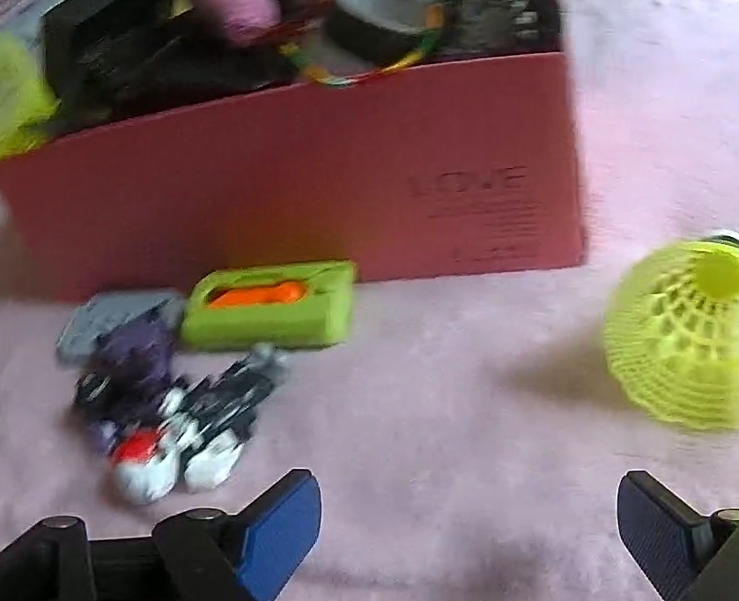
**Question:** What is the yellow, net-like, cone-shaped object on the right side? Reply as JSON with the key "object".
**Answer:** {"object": "shuttlecock"}

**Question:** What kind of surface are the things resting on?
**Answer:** A pale pink, cloth-like surface

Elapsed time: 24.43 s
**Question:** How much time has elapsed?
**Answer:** 24.43 s

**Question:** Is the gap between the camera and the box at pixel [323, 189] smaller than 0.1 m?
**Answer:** No

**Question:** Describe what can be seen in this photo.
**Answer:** A reddish-pink box full of assorted items stands at the back, with a green and orange plastic item and a jumbled dark, white and red toy in front of it. A yellow shuttlecock lies on the right. The two jaws of a gripper show at the bottom edge.

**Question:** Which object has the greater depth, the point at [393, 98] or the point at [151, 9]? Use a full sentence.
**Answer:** From the camera's viewpoint, the farther of the point at [393, 98] and the point at [151, 9] is the point at [151, 9].

